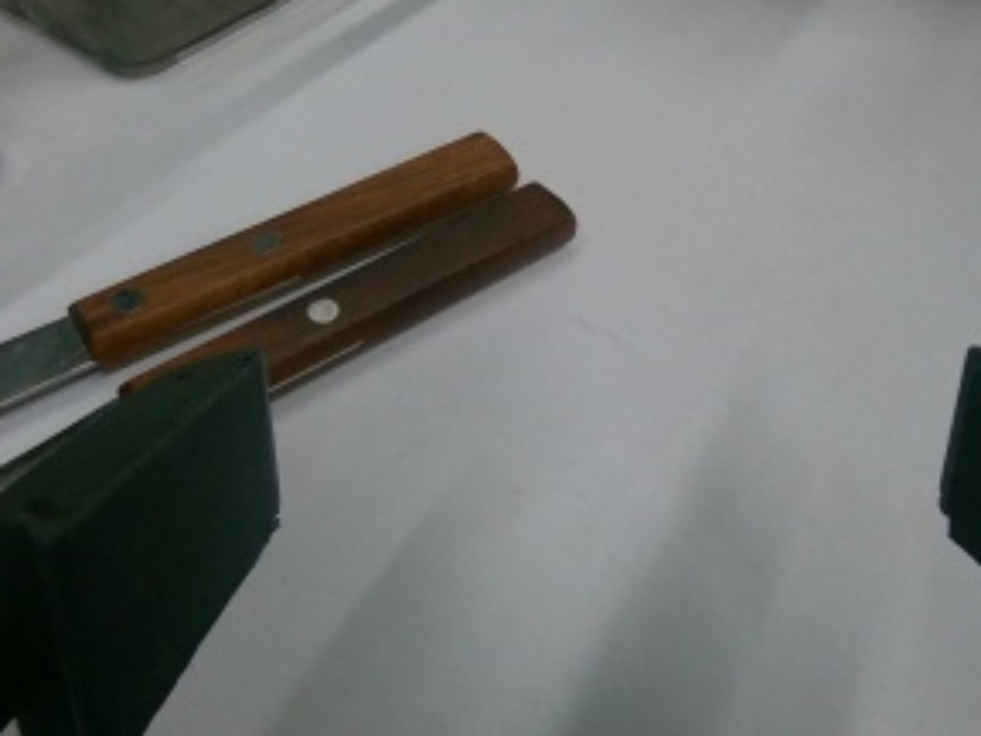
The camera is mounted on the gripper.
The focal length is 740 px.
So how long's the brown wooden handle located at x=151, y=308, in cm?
Approx. 9.6 cm
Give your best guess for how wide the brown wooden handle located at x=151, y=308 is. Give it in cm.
Approx. 1.5 cm
